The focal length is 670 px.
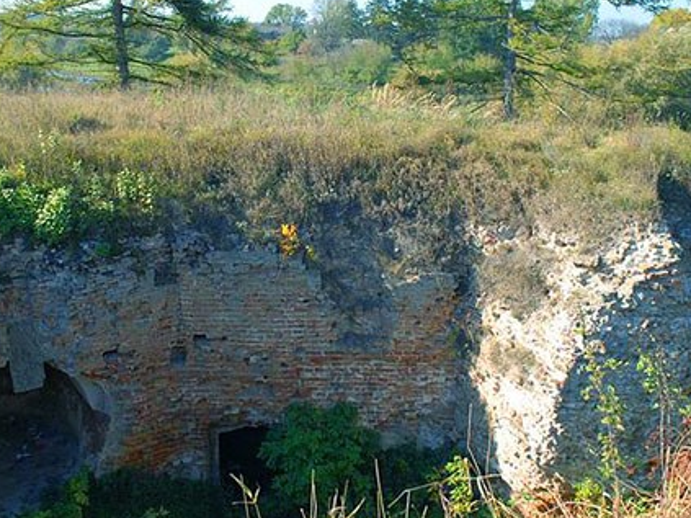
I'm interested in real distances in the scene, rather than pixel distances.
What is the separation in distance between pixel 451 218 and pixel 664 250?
7.98 ft

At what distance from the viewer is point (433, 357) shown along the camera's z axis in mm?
8495

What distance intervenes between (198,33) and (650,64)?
1496 cm

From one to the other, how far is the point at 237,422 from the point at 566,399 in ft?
13.3

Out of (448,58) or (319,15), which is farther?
(319,15)

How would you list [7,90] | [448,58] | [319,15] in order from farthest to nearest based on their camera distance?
[319,15] → [448,58] → [7,90]

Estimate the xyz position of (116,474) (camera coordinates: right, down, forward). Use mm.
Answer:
(-2803, 2639, 8108)

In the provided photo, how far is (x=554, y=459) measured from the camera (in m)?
7.31

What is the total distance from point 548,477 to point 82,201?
6.14 metres

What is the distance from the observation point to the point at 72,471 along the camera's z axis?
27.4ft

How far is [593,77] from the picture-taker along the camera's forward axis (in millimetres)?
14436

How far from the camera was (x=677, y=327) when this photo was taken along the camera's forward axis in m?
7.37

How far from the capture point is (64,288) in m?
7.47

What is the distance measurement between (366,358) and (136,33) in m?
10.1

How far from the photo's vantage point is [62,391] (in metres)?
9.30

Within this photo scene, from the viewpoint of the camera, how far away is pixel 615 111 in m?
14.7

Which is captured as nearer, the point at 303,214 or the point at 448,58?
the point at 303,214

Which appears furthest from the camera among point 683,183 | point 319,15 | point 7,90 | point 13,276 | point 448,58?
point 319,15

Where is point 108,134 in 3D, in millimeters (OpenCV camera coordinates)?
(-3256, -1707, 8958)

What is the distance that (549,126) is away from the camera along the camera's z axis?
10.7 metres

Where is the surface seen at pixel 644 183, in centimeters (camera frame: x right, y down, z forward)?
(364, -92, 835)

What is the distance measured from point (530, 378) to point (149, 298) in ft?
14.7

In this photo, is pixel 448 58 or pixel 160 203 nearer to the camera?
pixel 160 203
